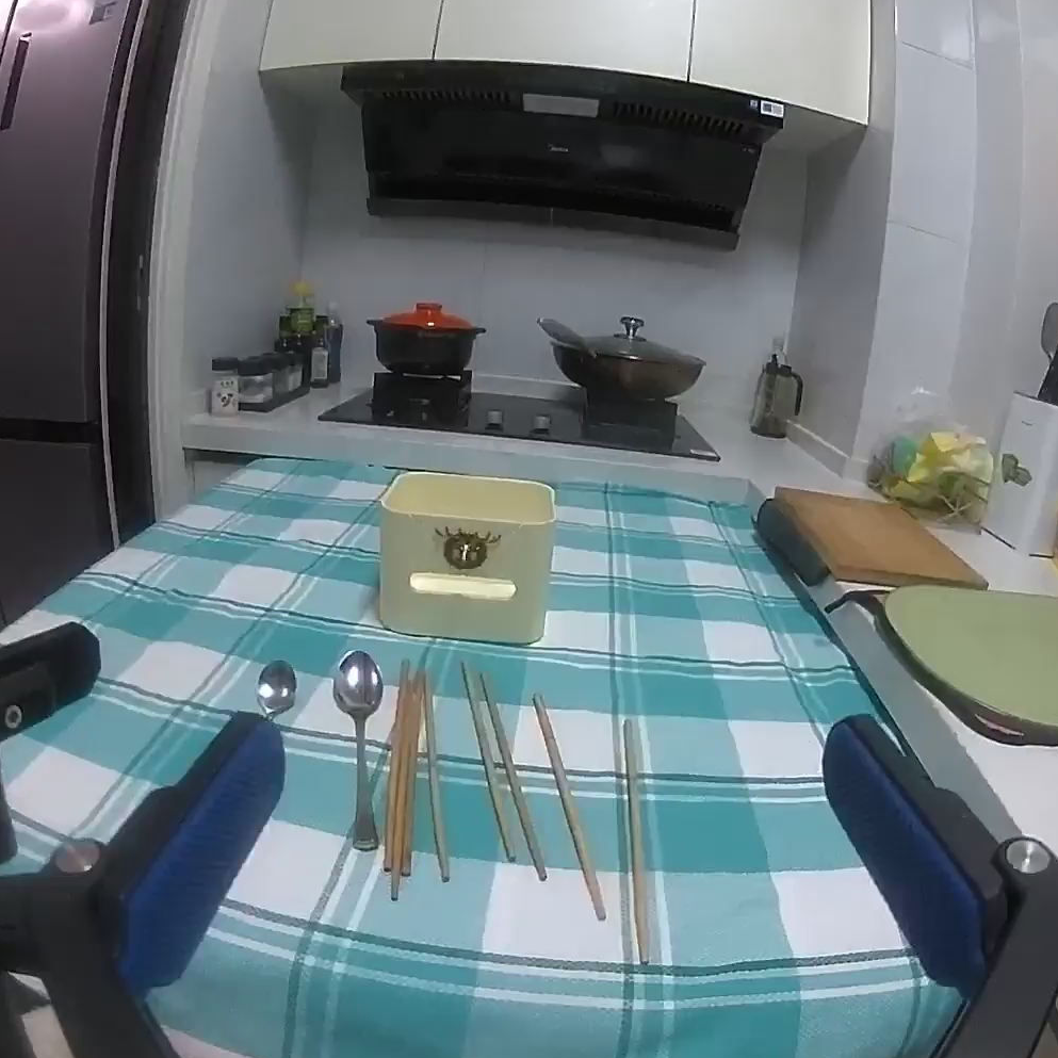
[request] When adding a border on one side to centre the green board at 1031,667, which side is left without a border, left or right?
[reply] left
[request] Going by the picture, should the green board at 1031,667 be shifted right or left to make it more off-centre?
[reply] right
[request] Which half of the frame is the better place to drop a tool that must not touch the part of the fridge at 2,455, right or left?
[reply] right
